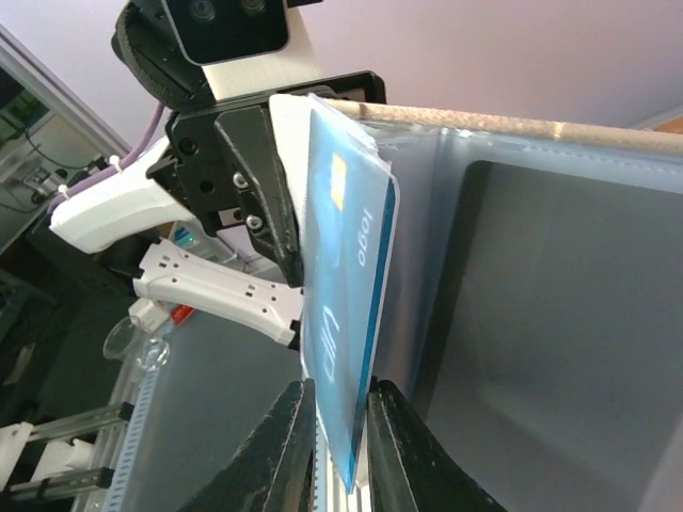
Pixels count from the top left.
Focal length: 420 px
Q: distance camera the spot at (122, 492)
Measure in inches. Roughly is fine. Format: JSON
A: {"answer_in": 27}
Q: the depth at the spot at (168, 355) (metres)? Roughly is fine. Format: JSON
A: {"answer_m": 0.84}
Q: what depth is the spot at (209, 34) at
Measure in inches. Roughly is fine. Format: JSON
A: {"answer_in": 6}
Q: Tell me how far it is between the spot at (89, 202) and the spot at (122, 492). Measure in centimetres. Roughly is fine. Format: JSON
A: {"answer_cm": 55}
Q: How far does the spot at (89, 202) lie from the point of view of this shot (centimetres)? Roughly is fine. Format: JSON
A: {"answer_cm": 38}
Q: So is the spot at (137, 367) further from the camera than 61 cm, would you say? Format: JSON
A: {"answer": true}
